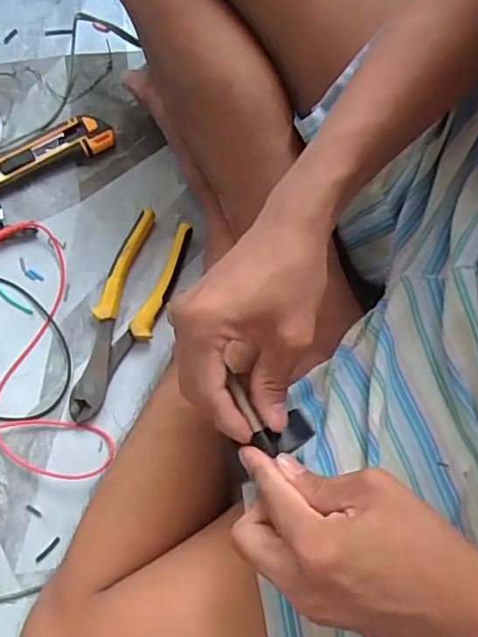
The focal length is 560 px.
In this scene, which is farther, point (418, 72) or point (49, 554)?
point (49, 554)

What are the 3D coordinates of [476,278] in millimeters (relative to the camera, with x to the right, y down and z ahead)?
(149, -26, 385)

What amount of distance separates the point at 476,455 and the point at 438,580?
0.436 feet

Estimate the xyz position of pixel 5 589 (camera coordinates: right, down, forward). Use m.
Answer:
(-0.194, 0.224, 0.446)

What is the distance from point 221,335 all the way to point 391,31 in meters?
0.208

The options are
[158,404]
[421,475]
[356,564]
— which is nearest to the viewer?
[356,564]

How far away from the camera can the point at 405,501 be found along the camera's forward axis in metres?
0.288

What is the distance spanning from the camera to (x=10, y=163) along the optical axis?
50.8 cm

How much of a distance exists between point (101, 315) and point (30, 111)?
22.8 cm

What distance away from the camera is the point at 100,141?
52.5cm

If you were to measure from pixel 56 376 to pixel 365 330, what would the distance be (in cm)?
26.4

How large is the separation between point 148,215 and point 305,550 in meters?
0.340

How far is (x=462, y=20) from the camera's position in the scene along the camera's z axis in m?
0.331

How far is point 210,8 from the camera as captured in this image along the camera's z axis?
1.274 feet

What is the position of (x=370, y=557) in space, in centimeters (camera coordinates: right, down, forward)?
(5.7, 10.7, 26.4)

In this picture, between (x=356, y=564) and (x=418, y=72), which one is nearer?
(x=356, y=564)

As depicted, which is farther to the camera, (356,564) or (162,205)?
(162,205)

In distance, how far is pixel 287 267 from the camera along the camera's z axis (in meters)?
0.310

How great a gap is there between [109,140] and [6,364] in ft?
0.771

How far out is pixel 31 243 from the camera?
20.02 inches

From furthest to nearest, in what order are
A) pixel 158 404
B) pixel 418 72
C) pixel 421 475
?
1. pixel 158 404
2. pixel 421 475
3. pixel 418 72

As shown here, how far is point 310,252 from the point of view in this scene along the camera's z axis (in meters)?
0.316

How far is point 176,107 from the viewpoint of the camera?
44.3 centimetres
